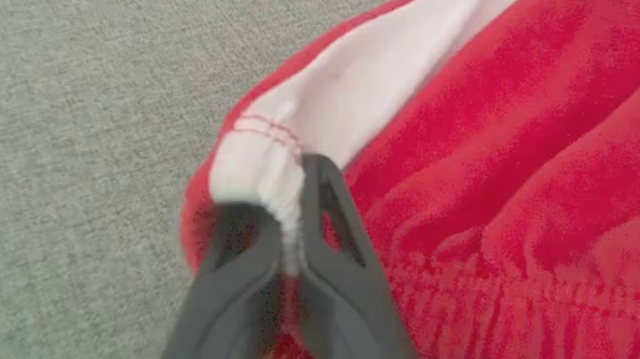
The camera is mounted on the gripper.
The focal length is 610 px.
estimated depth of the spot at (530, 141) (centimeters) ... 15
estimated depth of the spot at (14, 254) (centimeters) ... 13
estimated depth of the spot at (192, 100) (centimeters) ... 16
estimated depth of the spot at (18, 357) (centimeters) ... 12
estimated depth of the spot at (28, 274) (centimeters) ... 13
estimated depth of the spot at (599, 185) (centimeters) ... 14
